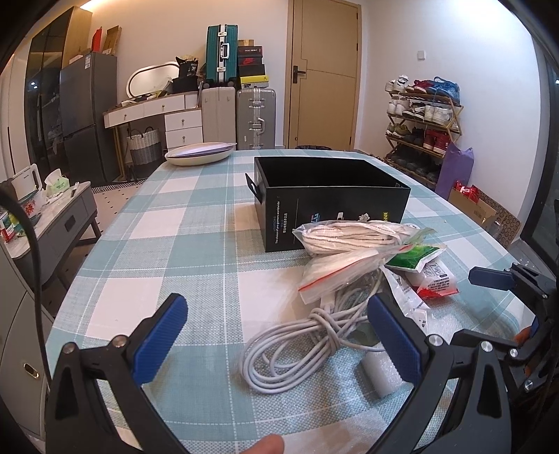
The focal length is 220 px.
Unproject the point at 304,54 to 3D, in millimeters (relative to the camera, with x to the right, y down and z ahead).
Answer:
(285, -1976, 1769)

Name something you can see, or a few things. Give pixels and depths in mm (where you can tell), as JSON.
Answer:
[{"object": "white foam block", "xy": [381, 370], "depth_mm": 105}, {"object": "shoe rack", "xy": [419, 126], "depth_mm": 1362}, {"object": "red-edged white pouch", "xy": [435, 279], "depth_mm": 163}, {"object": "open black box", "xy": [332, 196], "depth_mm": 208}, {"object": "coiled white cable", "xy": [297, 346]}, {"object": "low grey cabinet", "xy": [52, 217]}]

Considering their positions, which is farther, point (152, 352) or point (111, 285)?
point (111, 285)

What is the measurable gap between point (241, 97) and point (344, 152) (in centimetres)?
135.4

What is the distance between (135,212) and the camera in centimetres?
29.8

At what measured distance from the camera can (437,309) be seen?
0.160 metres

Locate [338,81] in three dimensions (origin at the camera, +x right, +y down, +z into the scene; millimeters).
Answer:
(716, -1788, 2022)

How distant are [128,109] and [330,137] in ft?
7.482

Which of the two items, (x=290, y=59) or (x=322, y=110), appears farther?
(x=322, y=110)

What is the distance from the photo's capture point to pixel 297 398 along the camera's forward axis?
0.106 m

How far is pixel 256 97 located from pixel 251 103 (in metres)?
0.064

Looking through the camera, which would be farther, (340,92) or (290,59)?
(340,92)

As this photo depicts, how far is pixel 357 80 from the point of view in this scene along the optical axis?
6.627 ft

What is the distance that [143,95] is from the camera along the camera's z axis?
1.431 m

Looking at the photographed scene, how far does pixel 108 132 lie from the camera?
1452 mm

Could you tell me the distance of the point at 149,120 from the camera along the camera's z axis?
67.77 inches

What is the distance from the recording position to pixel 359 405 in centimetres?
9.8

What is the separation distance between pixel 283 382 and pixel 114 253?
9.46 inches
